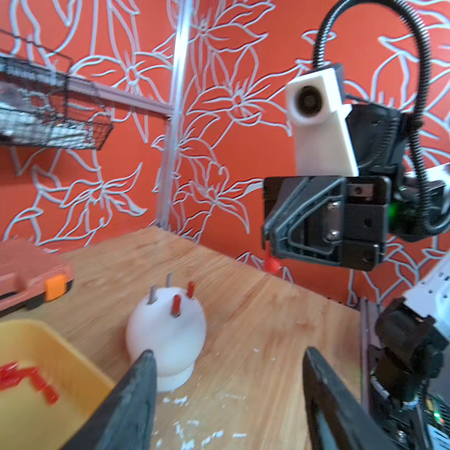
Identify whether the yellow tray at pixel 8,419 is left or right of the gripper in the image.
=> left
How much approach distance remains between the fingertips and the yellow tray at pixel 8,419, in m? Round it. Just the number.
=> 0.10
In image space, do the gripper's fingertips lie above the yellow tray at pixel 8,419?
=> yes
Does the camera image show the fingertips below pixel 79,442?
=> no
